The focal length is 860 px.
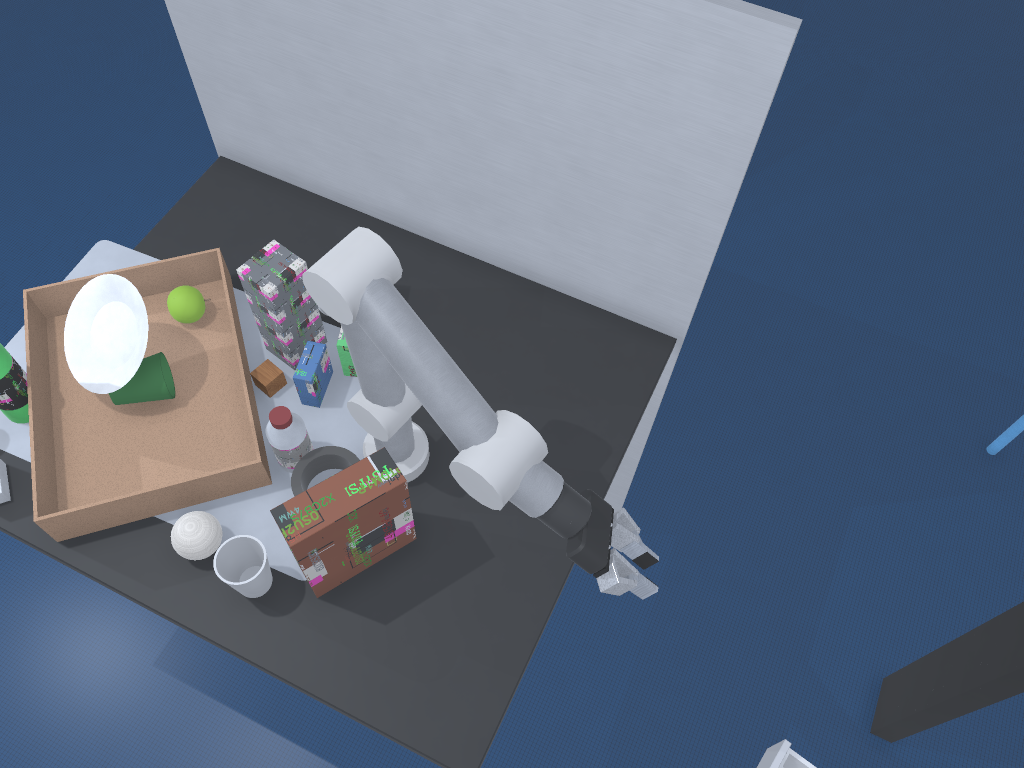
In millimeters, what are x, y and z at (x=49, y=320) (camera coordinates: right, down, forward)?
(-748, -103, 1390)

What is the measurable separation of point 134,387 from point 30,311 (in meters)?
0.23

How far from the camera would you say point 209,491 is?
48.02 inches

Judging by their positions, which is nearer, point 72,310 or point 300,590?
point 300,590

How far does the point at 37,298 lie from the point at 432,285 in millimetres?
620

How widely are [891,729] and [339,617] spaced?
1.34m

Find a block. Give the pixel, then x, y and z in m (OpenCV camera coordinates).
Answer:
(268, 378), at (-0.371, -0.008, 1.312)

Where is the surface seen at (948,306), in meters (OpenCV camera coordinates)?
(1.309, -0.232, 2.580)

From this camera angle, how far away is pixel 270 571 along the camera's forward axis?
1.16 metres

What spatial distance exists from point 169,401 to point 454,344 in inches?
17.67

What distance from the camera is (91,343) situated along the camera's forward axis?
1.29 m

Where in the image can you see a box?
(281, 302)

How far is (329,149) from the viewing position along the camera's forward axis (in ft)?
4.73

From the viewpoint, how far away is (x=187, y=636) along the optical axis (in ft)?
6.57

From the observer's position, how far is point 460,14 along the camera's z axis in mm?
1099

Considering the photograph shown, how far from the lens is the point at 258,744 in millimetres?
1888

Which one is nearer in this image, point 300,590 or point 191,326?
point 300,590

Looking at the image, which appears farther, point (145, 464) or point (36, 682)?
point (36, 682)

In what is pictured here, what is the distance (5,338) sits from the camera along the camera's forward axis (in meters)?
2.40
